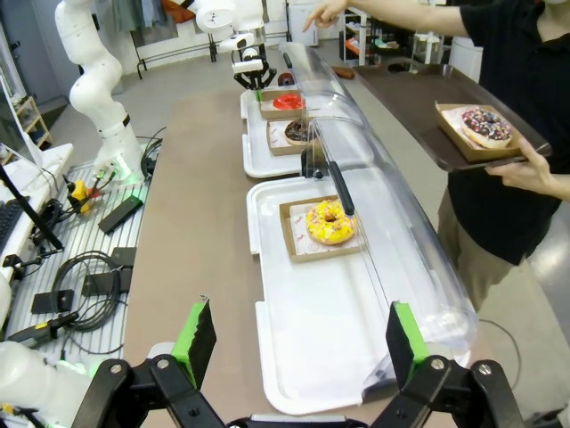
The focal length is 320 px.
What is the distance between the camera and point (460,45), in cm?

I'd estimate 252.3 cm.

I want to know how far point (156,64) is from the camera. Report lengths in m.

The camera is 3.739 m from point (156,64).

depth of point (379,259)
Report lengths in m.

Close to 0.344 m.

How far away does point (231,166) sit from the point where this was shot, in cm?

Point (231,166) sits about 77.5 cm away.

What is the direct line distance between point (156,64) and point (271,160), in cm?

Roughly 395.2 cm.

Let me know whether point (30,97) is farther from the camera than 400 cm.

nope

